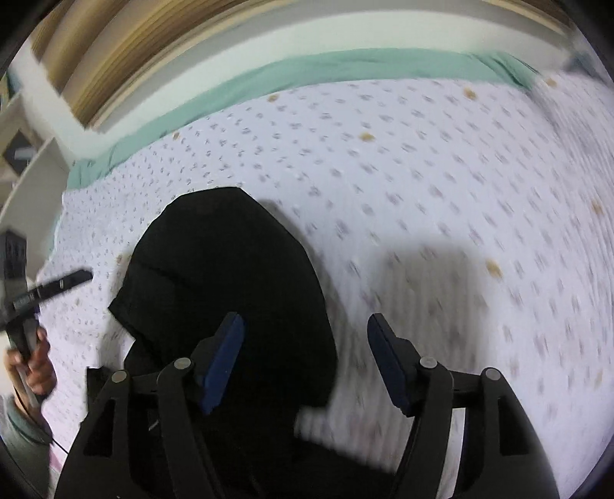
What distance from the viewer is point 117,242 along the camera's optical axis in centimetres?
42.6

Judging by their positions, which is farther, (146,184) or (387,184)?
(146,184)

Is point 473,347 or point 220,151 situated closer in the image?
point 473,347

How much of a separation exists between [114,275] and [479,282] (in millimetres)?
623

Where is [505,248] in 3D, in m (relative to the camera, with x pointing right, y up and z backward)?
(0.223, 0.010, -0.195)

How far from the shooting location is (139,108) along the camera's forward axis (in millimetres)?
451

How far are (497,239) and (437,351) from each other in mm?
143

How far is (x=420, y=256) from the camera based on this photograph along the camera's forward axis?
23.0cm

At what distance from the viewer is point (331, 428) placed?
0.186 meters

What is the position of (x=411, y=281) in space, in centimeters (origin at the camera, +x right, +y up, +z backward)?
(10.6, -2.4, -22.3)

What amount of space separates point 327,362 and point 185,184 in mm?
404

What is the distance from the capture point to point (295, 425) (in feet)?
0.648

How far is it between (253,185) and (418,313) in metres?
0.286

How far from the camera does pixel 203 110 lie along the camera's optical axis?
45.7cm

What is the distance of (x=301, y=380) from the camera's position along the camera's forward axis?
0.204 metres

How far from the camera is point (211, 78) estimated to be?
0.403 meters

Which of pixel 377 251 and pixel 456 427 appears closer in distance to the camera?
pixel 456 427
